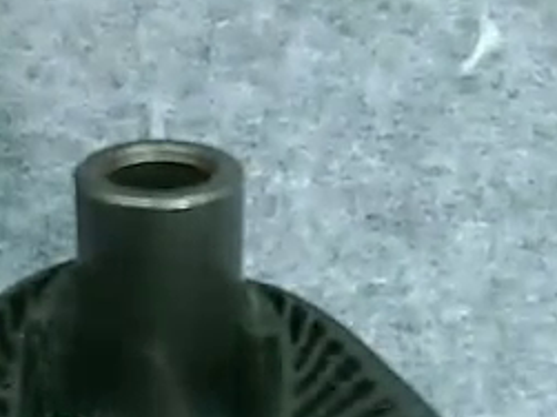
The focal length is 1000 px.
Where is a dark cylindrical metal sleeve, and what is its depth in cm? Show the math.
Pixel: (160, 289)
Opposite edges: (80, 315), (244, 309)
Size in the image = √((244 − 80)² + (315 − 309)²) = 164 px
True size ≈ 1.8 cm
Distance from the camera = focal length × true size / size in the image = 1000 × 1.8 / 164 = 11.0 cm
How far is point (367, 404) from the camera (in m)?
0.10
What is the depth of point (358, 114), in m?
0.17
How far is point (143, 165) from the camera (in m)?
0.12
